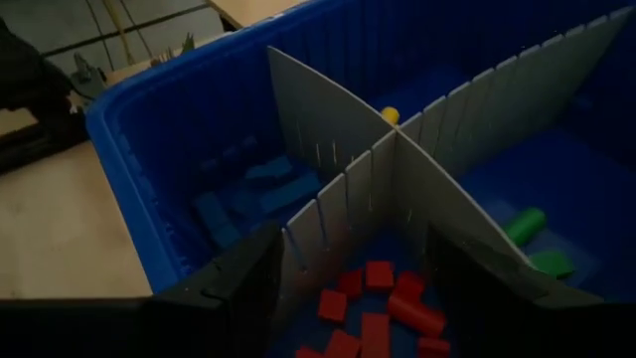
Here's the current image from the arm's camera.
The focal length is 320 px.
If you faced the camera, which of your ears, left or right, would be nearer to the green block @ x=551, y=262?

left

In the camera image, which one lacks the other on its left side: the green block @ x=551, y=262 or the red block @ x=376, y=336?

the red block

